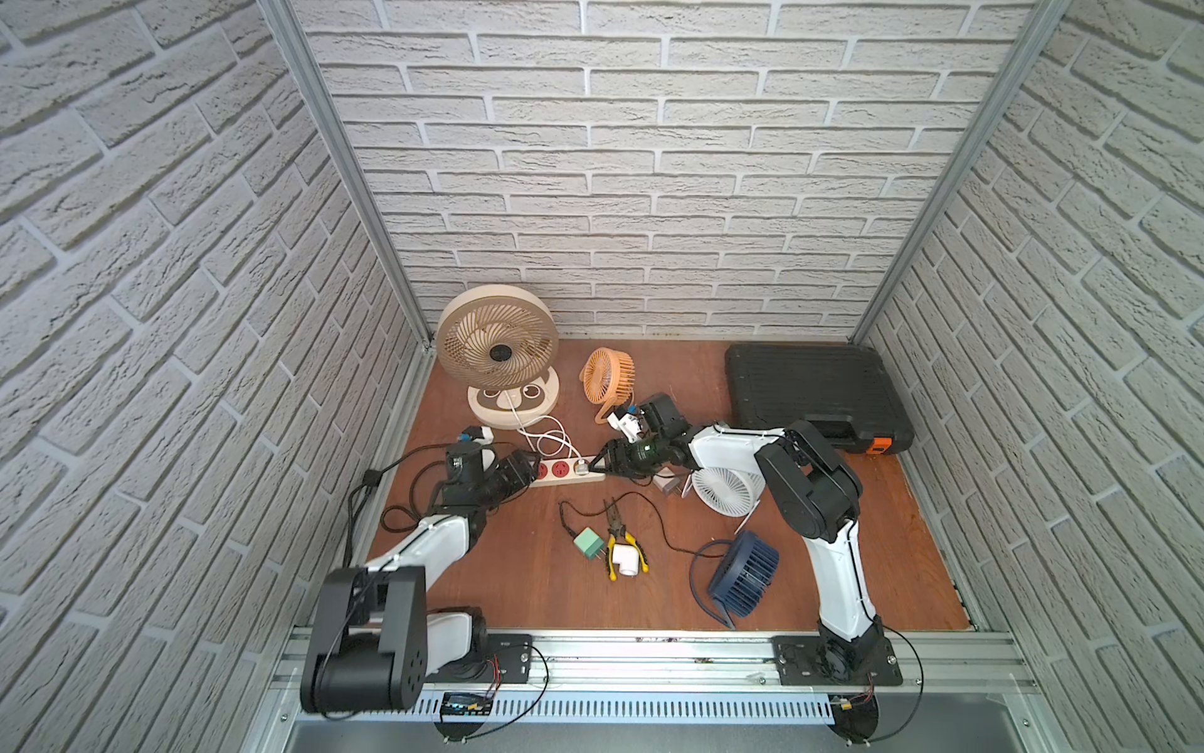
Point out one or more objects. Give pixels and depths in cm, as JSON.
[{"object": "green plug adapter", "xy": [587, 541], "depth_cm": 86.0}, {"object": "yellow handled pliers", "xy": [616, 531], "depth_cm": 88.5}, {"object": "thin black fan cable", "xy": [574, 534], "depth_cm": 87.7}, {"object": "large beige desk fan", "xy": [500, 342], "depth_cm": 87.3}, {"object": "navy fan black cable", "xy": [718, 540], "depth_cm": 88.6}, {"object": "navy blue desk fan", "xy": [743, 574], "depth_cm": 72.0}]
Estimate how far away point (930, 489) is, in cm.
98.8
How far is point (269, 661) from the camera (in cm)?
73.2
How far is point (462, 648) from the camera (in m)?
0.63
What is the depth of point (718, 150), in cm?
88.4
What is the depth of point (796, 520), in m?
0.57
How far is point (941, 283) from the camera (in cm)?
95.3
